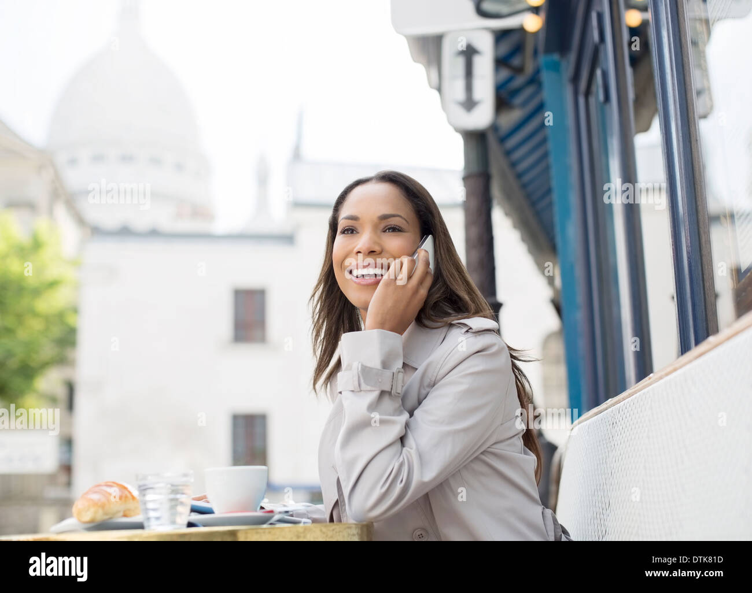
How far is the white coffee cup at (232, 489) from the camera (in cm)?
135.3
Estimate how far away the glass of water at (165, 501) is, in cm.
119.3
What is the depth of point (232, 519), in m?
1.227
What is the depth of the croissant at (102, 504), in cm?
128.0
